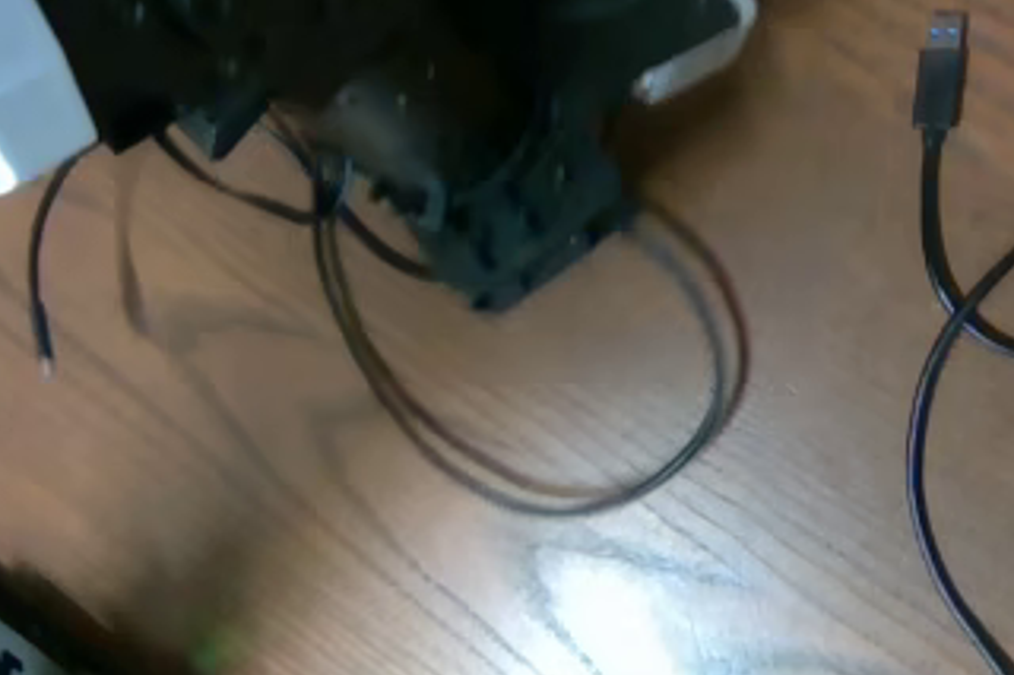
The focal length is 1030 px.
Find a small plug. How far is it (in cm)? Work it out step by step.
Position in the image: (942, 61)
Edges: (934, 135), (948, 15)
Size in pixels = sqrt((948 - 934)^2 + (135 - 15)^2) = 121 px
True size: about 4.3 cm
Depth = focal length * true size / size in pixels = 1030 * 4.3 / 121 = 36.6 cm
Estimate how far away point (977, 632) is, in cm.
38.2
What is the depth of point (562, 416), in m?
0.430
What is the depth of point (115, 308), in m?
0.502
